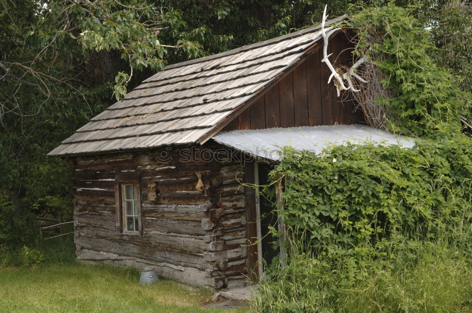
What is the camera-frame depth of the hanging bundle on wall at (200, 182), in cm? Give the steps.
Edges: (199, 172), (199, 192)
Physical span parallel to the image plane ≈ 31.4 cm
Span in the image = 192 - 172 = 20 px
Focal length ≈ 500 px
Distance from the camera = focal length * physical span / span in the image = 500 * 31.4 / 20 = 785.0 cm
